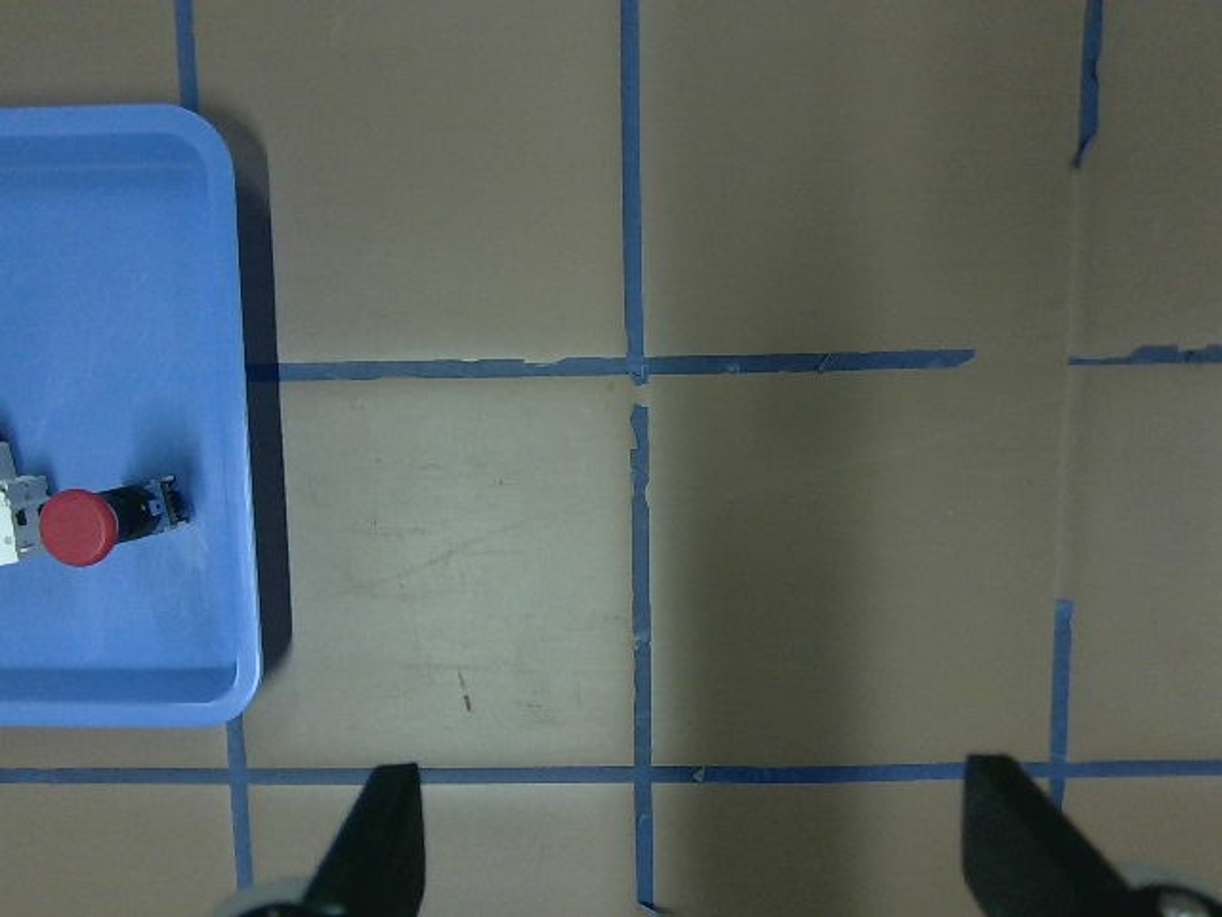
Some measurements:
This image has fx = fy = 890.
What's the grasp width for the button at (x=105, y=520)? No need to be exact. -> around 4 centimeters
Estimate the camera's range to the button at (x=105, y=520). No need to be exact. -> around 43 centimeters
